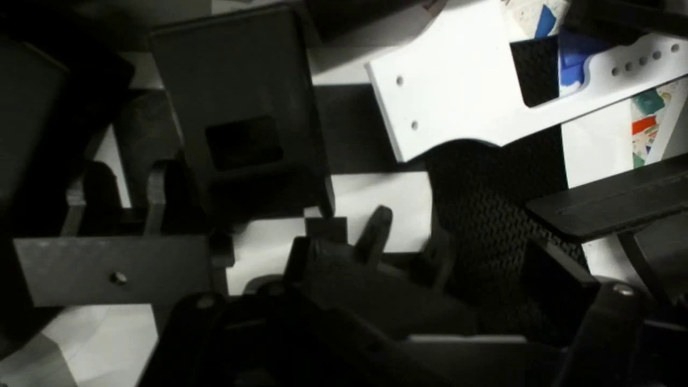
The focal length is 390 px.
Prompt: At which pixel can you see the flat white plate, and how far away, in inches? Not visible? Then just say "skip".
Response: (457, 86), 6.3 inches

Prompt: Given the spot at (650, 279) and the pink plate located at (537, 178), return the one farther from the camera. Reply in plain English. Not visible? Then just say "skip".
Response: skip

